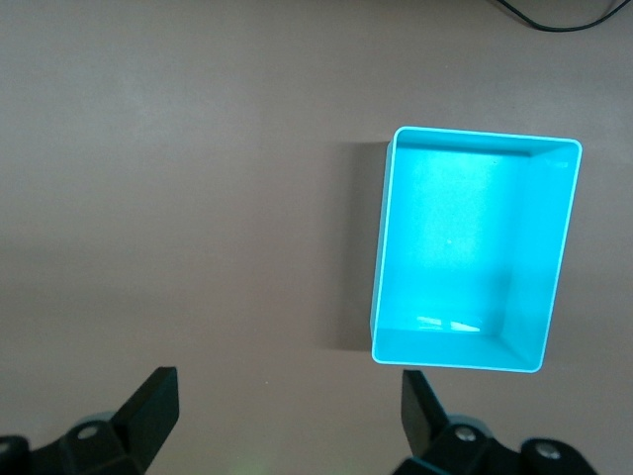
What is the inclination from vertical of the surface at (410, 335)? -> 5 degrees
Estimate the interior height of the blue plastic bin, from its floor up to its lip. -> 96 mm
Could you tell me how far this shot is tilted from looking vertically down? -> 10 degrees
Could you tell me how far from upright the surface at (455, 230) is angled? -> 90 degrees
